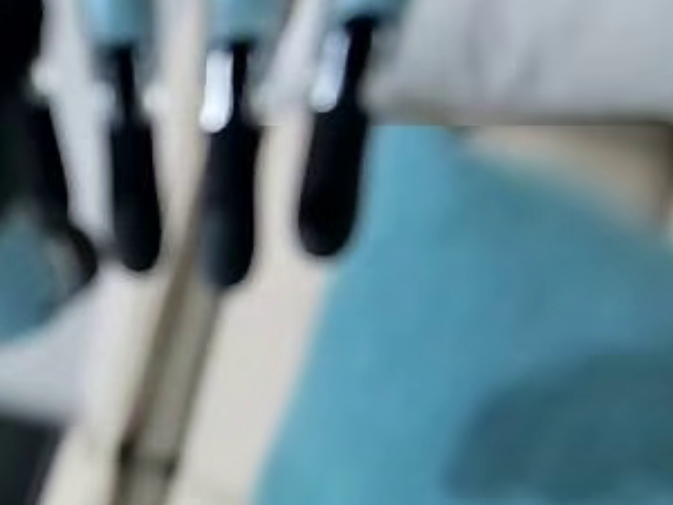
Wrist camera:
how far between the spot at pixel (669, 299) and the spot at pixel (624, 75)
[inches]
11.0 inches

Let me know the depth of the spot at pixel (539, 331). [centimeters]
19.1 centimeters

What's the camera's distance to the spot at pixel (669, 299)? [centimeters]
19.2 centimeters

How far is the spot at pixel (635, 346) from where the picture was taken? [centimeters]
18.6 centimeters

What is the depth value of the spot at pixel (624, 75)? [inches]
17.1 inches

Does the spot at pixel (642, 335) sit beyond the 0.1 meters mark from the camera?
yes

